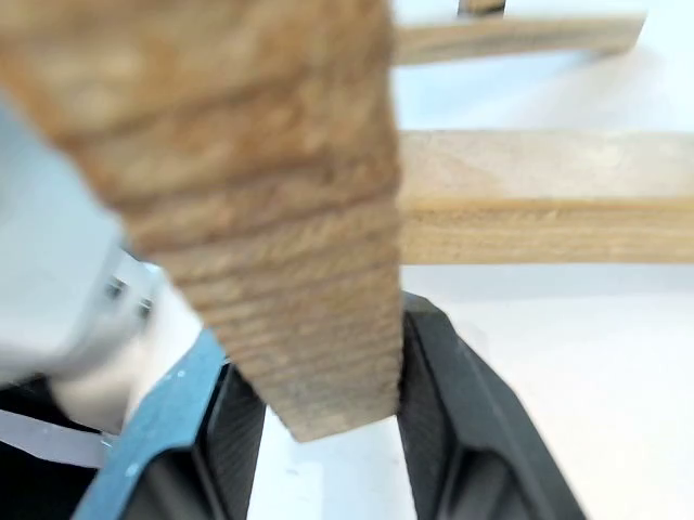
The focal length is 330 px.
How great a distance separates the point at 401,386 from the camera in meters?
0.07

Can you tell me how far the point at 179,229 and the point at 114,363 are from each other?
0.649 feet

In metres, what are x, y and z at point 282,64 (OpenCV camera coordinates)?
(-0.006, -0.023, 0.035)

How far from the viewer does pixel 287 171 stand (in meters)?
0.04

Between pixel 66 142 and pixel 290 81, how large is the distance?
25mm

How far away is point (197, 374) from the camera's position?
0.06 m

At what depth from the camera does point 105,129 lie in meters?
0.04

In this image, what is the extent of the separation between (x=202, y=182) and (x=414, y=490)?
69 mm

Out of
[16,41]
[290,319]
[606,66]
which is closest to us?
[16,41]

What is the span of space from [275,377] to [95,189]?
0.139 feet

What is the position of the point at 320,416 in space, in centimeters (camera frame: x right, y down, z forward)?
(-0.5, 3.2, 7.6)

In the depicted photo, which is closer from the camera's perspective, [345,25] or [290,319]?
[345,25]

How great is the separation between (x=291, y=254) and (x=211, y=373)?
3.0cm

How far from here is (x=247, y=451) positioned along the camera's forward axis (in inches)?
2.70

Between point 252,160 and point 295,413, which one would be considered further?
point 295,413

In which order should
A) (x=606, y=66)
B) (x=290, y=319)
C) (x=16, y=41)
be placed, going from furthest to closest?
1. (x=606, y=66)
2. (x=290, y=319)
3. (x=16, y=41)

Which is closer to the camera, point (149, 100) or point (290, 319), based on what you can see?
point (149, 100)

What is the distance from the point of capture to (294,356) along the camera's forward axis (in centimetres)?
6.1

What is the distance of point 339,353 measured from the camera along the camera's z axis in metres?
0.06

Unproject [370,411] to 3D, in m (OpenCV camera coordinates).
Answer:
(0.007, 0.031, 0.078)

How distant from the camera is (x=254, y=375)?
63mm

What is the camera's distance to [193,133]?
0.123 ft
